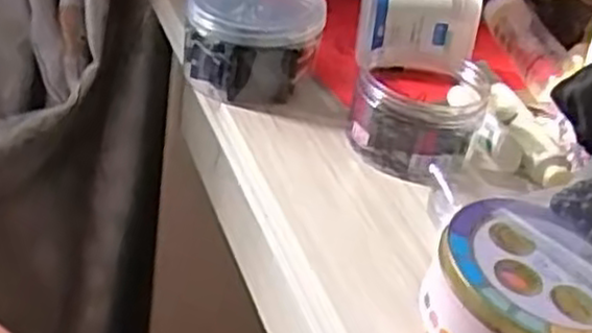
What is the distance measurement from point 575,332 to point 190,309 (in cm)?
60.6

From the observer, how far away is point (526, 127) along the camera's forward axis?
1.848 ft

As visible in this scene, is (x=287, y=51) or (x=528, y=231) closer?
(x=528, y=231)

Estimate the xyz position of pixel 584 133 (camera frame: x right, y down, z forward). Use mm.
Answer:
(179, -21, 500)

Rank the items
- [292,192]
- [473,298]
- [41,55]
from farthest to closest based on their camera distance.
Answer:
[41,55]
[292,192]
[473,298]

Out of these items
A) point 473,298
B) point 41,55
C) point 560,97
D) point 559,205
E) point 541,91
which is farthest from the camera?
point 41,55

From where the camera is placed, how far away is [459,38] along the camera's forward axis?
58.5cm

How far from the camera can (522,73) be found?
0.608 meters

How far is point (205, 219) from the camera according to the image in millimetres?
830

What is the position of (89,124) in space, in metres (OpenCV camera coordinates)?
(-0.241, -0.049, 0.885)

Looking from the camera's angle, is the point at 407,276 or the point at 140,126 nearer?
the point at 407,276

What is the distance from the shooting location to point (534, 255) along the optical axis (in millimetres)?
378

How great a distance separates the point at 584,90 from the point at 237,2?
9.43 inches

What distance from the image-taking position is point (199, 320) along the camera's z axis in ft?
2.914

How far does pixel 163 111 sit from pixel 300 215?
0.373 metres

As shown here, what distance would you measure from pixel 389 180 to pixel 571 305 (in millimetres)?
157

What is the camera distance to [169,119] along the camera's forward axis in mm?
779

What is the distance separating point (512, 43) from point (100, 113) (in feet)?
1.508

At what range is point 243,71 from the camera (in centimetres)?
52.6

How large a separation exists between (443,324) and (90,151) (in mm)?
620

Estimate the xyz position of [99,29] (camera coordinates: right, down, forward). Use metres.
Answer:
(-0.184, -0.129, 0.712)

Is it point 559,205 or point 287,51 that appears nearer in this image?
point 559,205

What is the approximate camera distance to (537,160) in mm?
508
